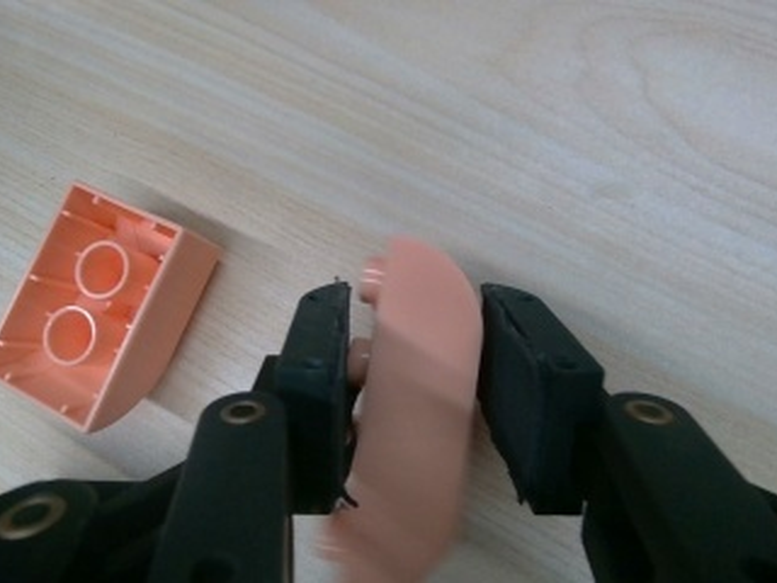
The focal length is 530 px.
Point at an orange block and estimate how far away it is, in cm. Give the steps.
Location: (93, 309)
Edges: (53, 408), (149, 215)
Apparent size = sqrt((149 - 53)**2 + (408 - 215)**2) = 216 px
Real size ~ 4.7 cm
Depth = focal length * real size / apparent size = 530 * 4.7 / 216 = 11.5 cm
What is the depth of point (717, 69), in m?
0.124
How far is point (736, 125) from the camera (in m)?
0.121
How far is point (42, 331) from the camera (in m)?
0.122
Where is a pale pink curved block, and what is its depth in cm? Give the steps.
Location: (409, 402)
Edges: (362, 408), (472, 425)
Apparent size = sqrt((472 - 362)**2 + (425 - 408)**2) = 111 px
Real size ~ 1.8 cm
Depth = focal length * real size / apparent size = 530 * 1.8 / 111 = 8.6 cm
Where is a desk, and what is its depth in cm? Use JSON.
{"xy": [647, 146], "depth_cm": 12.4}
